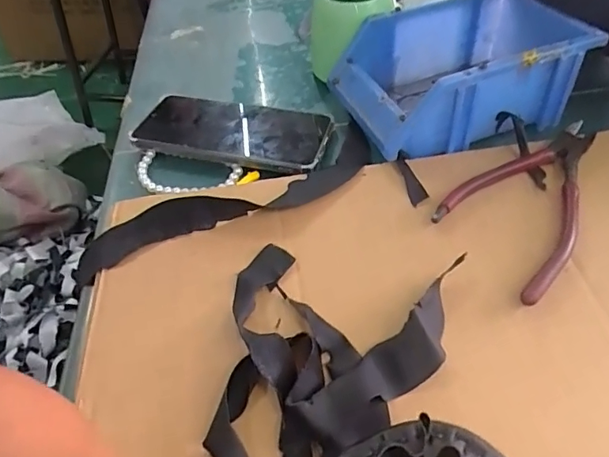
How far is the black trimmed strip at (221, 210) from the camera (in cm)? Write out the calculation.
Edge pixels: (75, 273), (369, 146)
True size across the view: about 23.4 cm
Apparent size = sqrt((369 - 75)^2 + (273 - 146)^2) = 320 px
Focal length: about 490 px
Depth = focal length * true size / apparent size = 490 * 23.4 / 320 = 35.8 cm
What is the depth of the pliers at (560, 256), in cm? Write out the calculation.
Edge pixels: (581, 121), (524, 304)
True size across the view: about 13.1 cm
Apparent size = sqrt((581 - 524)^2 + (304 - 121)^2) = 192 px
Depth = focal length * true size / apparent size = 490 * 13.1 / 192 = 33.4 cm
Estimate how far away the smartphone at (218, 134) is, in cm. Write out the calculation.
Edge pixels: (140, 122), (325, 148)
True size across the view: about 15.7 cm
Apparent size = sqrt((325 - 140)^2 + (148 - 122)^2) = 187 px
Depth = focal length * true size / apparent size = 490 * 15.7 / 187 = 41.1 cm
